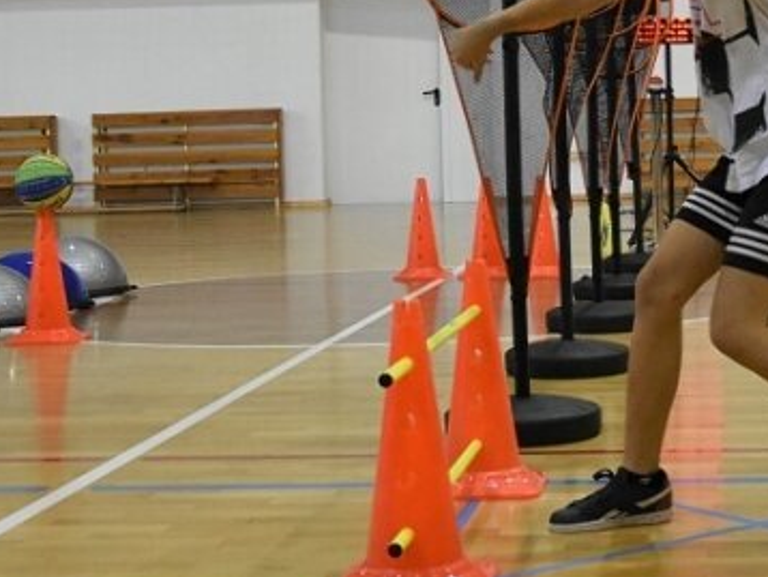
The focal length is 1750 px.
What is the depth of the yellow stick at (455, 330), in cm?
409.0
